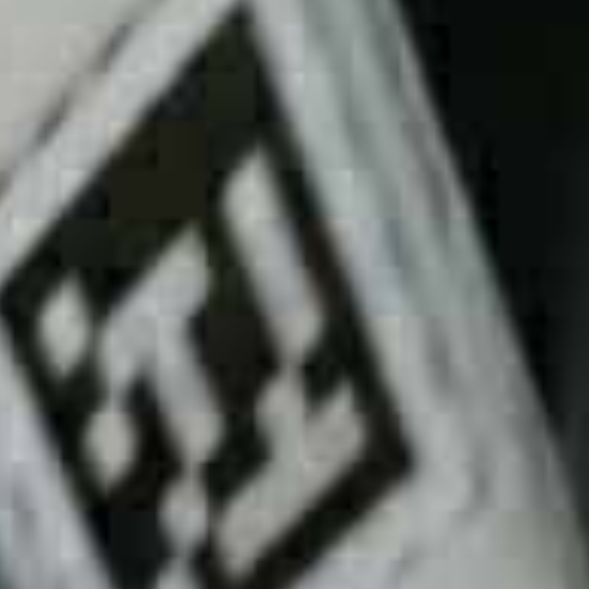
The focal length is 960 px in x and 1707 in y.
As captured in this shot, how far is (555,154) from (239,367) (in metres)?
0.037

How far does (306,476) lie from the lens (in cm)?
6.7

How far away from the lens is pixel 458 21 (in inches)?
3.38

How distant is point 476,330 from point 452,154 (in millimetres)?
21

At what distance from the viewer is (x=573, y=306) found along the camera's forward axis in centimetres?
9.1

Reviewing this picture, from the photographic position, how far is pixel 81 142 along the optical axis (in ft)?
0.204

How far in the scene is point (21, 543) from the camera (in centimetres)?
6.9

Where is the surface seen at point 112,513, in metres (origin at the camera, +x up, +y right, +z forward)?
(-0.009, -0.013, 0.068)

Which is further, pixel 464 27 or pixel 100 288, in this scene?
pixel 464 27

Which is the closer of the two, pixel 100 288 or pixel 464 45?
pixel 100 288

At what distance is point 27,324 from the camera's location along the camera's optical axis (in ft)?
0.213

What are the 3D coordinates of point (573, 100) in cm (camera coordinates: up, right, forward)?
(1.0, 2.5, 8.7)

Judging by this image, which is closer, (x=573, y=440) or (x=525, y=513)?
(x=525, y=513)

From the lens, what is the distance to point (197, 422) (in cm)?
6.6

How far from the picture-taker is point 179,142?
6.2 centimetres

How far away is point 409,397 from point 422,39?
0.027 meters

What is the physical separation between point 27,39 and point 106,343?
0.042ft

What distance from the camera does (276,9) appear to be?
0.060 metres

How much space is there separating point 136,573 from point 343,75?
0.082ft

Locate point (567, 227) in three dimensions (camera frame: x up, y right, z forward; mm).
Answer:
(3, 25, 90)
